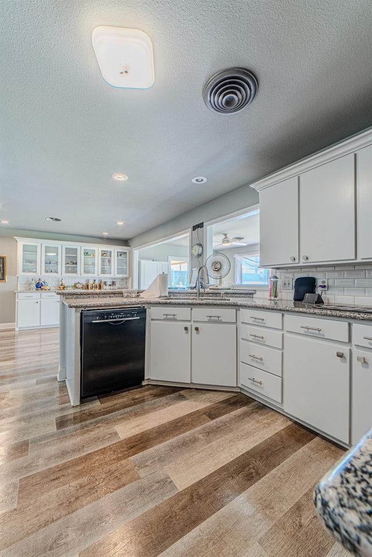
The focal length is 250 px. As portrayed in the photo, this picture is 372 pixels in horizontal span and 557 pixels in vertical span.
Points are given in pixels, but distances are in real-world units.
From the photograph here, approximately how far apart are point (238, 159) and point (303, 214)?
3.10 feet

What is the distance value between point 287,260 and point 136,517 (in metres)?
2.15

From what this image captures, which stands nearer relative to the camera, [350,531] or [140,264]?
[350,531]

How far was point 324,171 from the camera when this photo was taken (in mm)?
2061

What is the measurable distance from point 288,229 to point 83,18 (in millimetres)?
2044

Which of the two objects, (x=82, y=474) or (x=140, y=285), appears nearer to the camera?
(x=82, y=474)

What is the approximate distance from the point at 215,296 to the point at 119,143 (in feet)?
6.43

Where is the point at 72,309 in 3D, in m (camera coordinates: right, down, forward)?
(-1.02, 0.28, 2.23)

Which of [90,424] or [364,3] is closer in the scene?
[364,3]

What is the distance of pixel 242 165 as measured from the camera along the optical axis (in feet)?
9.04

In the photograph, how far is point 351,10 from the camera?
1.22 metres

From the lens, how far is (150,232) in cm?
582

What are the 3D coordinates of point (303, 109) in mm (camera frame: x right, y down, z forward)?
(887, -1279, 1879)

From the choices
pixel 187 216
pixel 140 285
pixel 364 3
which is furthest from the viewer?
pixel 140 285

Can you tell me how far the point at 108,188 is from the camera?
3.41 m

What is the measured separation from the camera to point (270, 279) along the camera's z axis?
2.86 metres

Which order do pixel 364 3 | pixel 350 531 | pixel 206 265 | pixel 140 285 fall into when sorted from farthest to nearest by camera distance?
pixel 140 285
pixel 206 265
pixel 364 3
pixel 350 531

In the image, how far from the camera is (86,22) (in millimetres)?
1273

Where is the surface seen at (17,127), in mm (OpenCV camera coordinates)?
(-1422, -1279, 2096)

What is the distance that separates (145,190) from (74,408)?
274cm

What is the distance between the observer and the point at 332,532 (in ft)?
0.72

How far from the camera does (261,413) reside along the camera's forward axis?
2035mm

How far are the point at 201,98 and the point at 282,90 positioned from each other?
55 centimetres
